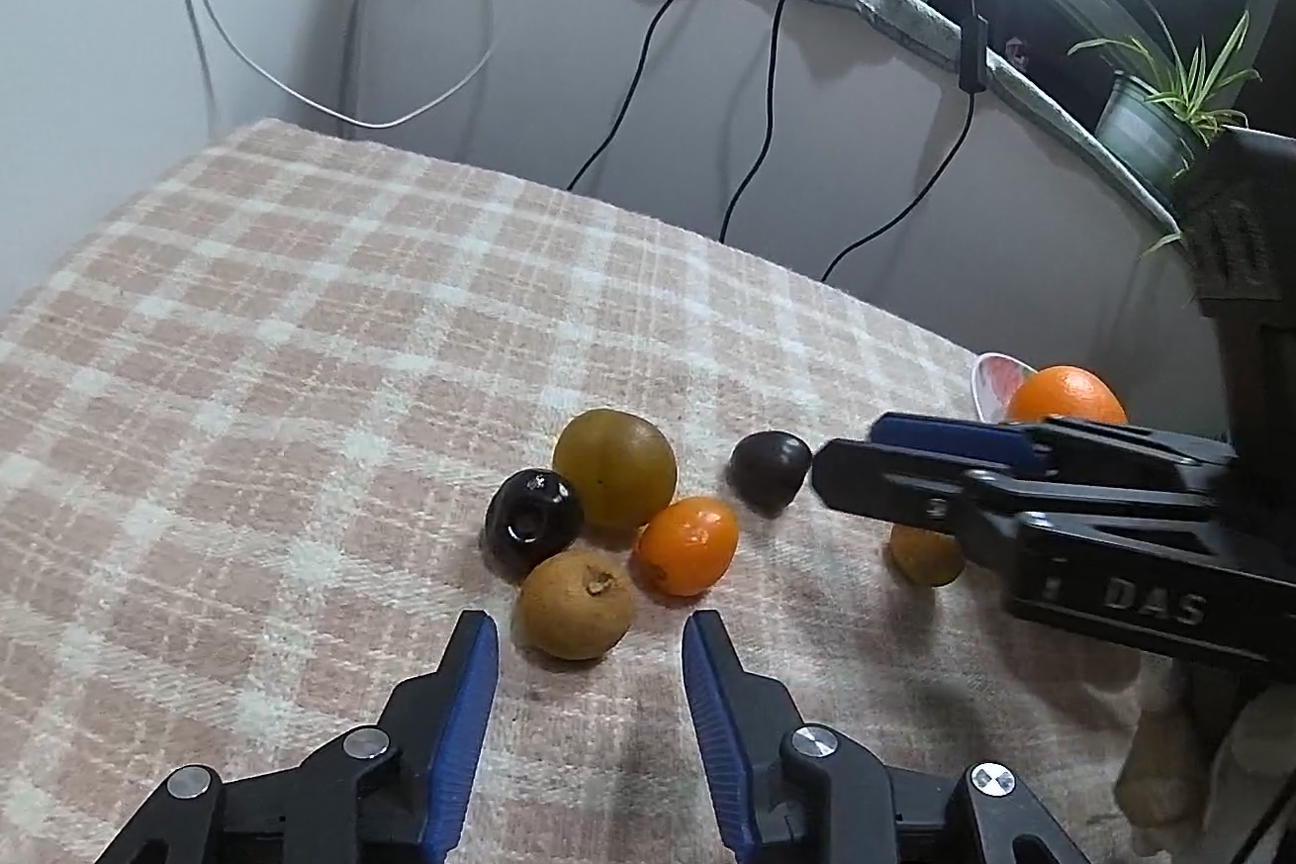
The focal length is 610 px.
Q1. Should the brown round fruit at (573, 621) go down or up in the frame in order to reach the green-brown fruit at (615, 468)?
A1. Up.

Q2. Is the small tangerine too wide to be grasped by fingers that can open only to 1 centimetre? Reply YES or NO.
A2. YES.

Q3. Is the brown round fruit at (573, 621) more than 1 centimetre wide? Reply YES or NO.
A3. YES.

